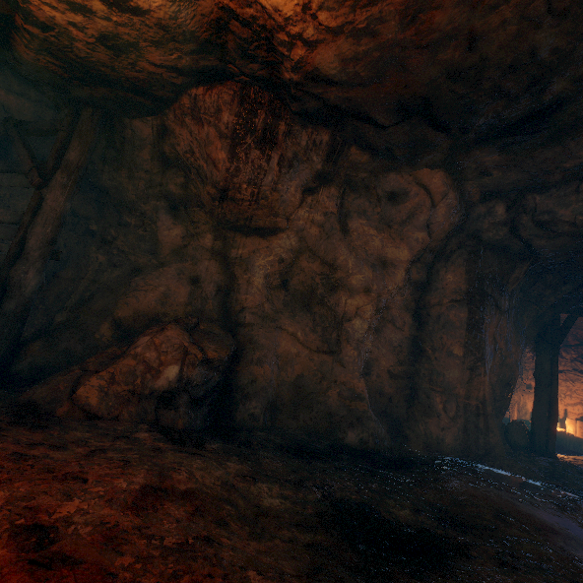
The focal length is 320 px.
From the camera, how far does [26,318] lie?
465 cm

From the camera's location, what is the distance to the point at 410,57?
3398 mm

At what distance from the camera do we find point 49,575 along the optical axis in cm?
138

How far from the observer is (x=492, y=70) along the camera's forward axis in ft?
11.6

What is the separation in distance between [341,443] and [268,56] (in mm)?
5491

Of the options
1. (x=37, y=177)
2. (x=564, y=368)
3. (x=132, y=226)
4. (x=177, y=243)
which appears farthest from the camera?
(x=564, y=368)

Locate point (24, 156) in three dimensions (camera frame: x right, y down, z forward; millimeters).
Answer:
(-4443, -2250, 5191)

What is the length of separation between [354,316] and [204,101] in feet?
14.3

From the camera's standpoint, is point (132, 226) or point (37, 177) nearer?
point (37, 177)

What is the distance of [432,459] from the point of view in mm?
4759

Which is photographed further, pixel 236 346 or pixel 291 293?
pixel 291 293

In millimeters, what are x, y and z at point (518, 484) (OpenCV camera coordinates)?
(3057, 2593, 4290)

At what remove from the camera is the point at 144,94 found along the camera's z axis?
4.77 meters

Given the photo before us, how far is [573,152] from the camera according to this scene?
5.00 m

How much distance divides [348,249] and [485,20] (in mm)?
3470

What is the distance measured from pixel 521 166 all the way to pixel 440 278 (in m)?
2.54

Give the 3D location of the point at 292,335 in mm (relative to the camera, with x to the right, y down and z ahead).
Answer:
(26, 829, 5984)

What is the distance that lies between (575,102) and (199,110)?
17.2 ft

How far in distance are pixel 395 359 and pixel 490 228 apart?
3.48 m

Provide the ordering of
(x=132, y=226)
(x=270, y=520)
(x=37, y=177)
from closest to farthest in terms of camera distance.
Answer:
(x=270, y=520), (x=37, y=177), (x=132, y=226)

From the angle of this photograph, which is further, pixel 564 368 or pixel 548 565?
pixel 564 368

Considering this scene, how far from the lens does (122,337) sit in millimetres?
5114

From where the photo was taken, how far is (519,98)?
3973 mm
